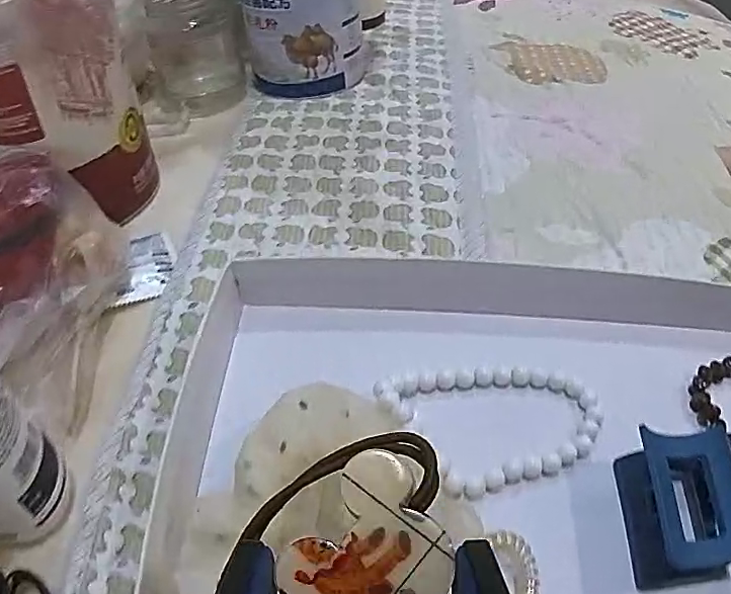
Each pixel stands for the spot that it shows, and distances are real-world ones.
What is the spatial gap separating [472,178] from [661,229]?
0.13m

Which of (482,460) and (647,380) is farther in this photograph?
(647,380)

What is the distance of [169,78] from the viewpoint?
0.49 meters

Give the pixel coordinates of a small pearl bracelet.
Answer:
[519,561]

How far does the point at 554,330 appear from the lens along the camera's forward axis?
0.32 metres

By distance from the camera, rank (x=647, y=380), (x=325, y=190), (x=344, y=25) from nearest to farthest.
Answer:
(x=647, y=380)
(x=325, y=190)
(x=344, y=25)

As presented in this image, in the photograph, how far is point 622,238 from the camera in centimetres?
37.6

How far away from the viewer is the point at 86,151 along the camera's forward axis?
1.165ft

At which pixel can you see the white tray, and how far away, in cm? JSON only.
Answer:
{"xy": [519, 285], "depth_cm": 31.7}

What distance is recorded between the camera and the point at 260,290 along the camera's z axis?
33.2 centimetres

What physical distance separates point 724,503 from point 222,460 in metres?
0.23

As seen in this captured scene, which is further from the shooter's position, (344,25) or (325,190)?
(344,25)

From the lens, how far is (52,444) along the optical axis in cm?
25.5

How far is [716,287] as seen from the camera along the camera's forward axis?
30.3cm

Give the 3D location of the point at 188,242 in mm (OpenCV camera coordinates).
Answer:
(-112, -37, 385)

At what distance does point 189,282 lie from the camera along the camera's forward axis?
0.36 meters

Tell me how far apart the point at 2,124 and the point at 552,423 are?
1.165ft

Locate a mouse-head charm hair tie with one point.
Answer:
(368, 566)

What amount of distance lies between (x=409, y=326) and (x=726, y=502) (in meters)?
0.18

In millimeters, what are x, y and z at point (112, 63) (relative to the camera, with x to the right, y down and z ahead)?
(-154, -150, 346)
